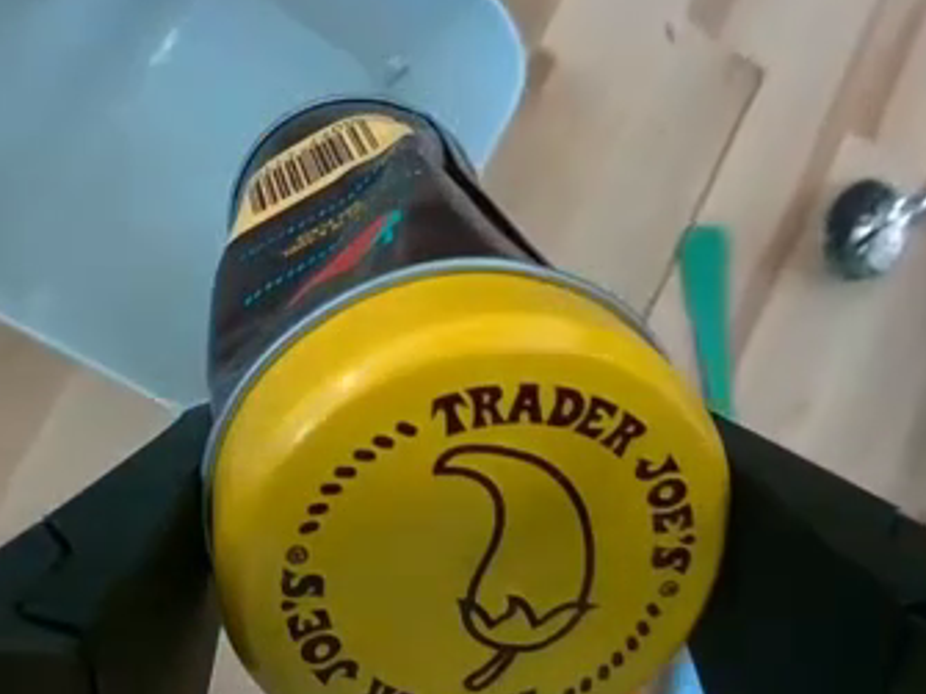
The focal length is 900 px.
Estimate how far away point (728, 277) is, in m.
0.349
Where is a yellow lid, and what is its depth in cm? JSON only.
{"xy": [465, 510], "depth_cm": 7.6}
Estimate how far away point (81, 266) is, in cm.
28.9
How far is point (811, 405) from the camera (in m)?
0.358
